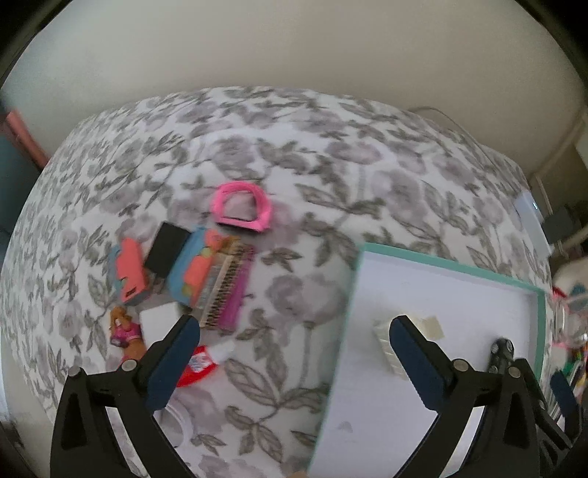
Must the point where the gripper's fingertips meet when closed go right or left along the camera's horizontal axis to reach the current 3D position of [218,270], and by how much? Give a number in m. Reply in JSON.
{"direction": "left", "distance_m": 0.062}

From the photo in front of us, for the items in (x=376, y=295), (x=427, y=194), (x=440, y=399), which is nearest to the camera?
(x=440, y=399)

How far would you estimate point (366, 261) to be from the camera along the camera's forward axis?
206 mm

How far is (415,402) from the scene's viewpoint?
154 mm

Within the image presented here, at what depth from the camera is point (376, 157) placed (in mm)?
259

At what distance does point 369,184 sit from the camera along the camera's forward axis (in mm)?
242

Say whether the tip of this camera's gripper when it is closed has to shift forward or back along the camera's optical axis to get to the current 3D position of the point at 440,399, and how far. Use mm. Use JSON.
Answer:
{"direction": "back", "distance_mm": 75}

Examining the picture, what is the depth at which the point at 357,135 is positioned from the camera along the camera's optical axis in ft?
0.904

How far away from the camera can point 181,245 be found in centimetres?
18.8

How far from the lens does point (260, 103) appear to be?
1.020ft

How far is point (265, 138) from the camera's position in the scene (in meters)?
0.273

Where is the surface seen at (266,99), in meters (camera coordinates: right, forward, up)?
(-0.045, 0.315, 0.256)

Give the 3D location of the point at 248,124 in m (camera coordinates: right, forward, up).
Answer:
(-0.065, 0.290, 0.189)

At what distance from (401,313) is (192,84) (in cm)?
55.8

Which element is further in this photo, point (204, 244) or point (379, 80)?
point (379, 80)

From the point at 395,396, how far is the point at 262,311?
0.481ft

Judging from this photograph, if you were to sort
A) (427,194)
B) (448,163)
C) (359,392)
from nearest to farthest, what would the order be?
(359,392)
(427,194)
(448,163)

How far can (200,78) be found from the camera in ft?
1.129

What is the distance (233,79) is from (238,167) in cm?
26.9

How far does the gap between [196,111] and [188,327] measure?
1.245ft

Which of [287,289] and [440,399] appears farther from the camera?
[287,289]

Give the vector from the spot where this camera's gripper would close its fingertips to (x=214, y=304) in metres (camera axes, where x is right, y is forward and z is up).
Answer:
(-0.064, 0.043, -0.007)

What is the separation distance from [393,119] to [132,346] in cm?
44.8

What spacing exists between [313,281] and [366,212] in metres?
0.095

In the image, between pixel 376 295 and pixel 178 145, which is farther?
pixel 178 145

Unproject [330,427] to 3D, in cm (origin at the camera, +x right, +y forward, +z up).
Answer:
(3.3, 15.2, -15.2)

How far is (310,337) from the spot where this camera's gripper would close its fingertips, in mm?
69
